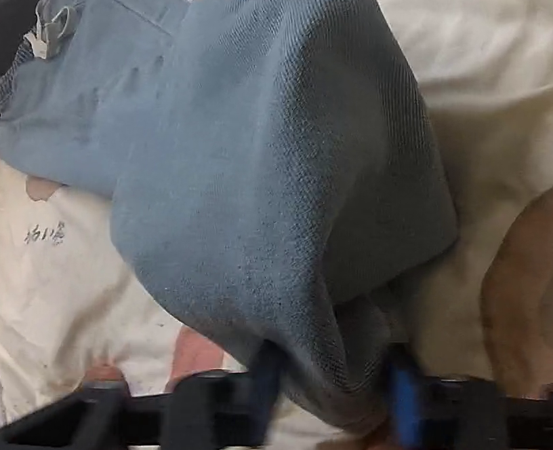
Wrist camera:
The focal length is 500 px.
Question: Which has the larger distance to the camera, the point at x=238, y=399 or the point at x=417, y=9? Reply in plain English.
Answer: The point at x=417, y=9 is the farther one.

Question: Which has the larger distance to the camera, the point at x=516, y=78 or the point at x=321, y=160? Reply in plain English.
Answer: The point at x=516, y=78 is the farther one.

Question: Which has the larger distance to the camera, the point at x=289, y=250 or the point at x=2, y=171? Reply in plain English.
Answer: The point at x=2, y=171 is the farther one.

Question: In this picture, how far from the camera is the point at x=278, y=189 in inches? Reply in plain English.
Answer: The depth is 4.4in.

